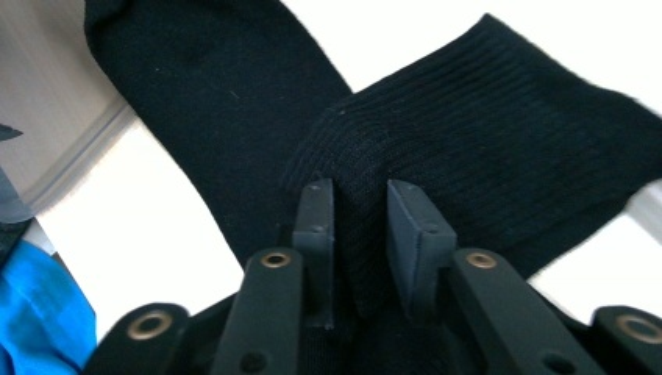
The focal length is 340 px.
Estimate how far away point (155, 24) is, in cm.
15.0
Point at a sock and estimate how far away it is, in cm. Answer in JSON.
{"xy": [217, 66], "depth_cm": 14.8}
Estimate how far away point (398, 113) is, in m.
0.118
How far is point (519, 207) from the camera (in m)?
0.105
